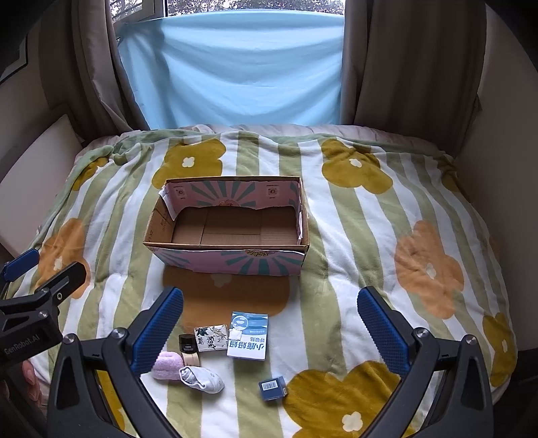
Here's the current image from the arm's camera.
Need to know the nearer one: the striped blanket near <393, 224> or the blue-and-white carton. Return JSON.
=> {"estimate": "blue-and-white carton"}
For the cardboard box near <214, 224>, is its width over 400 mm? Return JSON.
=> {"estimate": false}
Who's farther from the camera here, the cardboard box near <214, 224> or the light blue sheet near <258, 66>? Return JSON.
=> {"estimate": "light blue sheet"}
